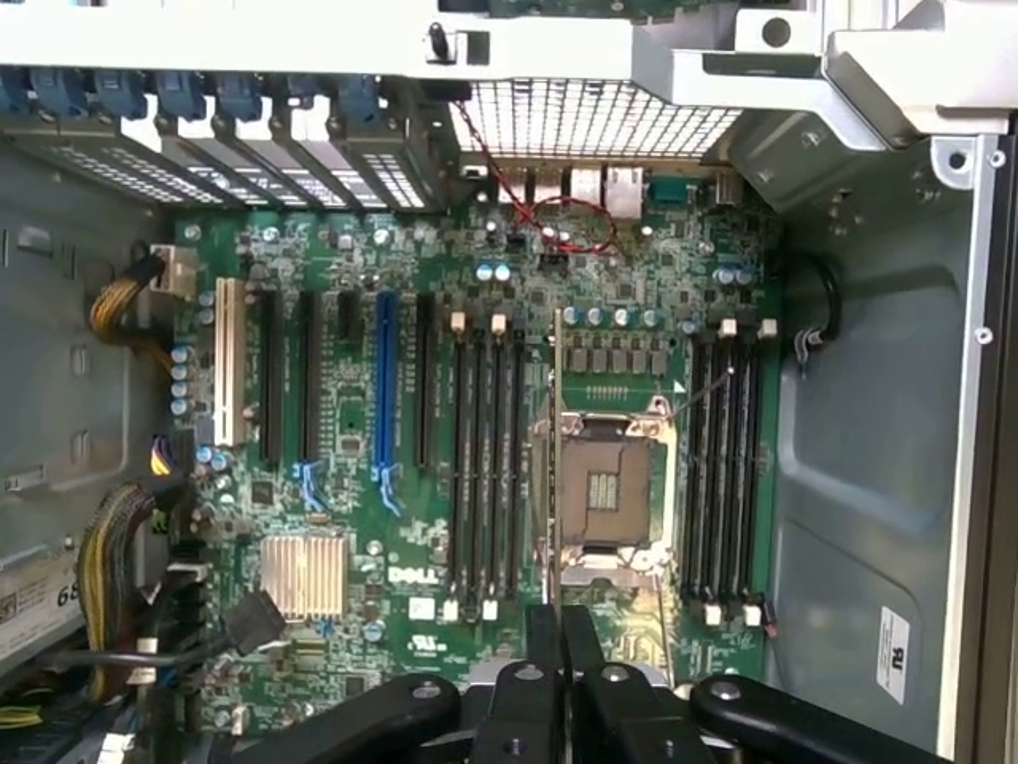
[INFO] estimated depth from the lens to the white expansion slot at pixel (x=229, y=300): 12 in
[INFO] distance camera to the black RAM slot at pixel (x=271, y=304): 13 in
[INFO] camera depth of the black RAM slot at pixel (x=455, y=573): 13 in
